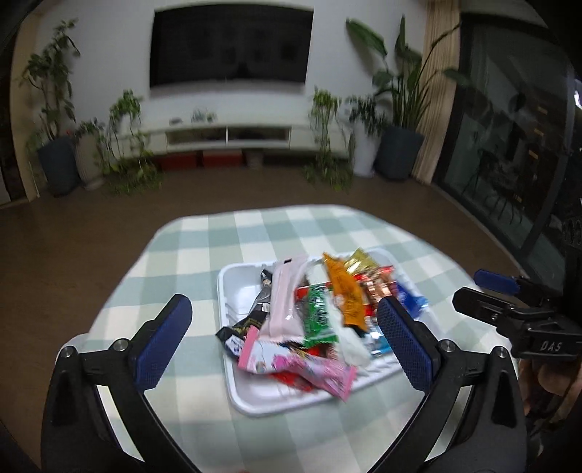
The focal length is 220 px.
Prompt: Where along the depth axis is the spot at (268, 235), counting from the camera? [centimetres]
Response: 41.2

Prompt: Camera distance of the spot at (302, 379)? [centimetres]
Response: 19.2

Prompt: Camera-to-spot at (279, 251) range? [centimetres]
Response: 38.0

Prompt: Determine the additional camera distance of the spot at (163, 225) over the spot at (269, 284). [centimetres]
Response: 87.4

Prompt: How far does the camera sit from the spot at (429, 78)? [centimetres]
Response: 140.3

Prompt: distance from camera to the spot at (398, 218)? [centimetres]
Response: 146.1

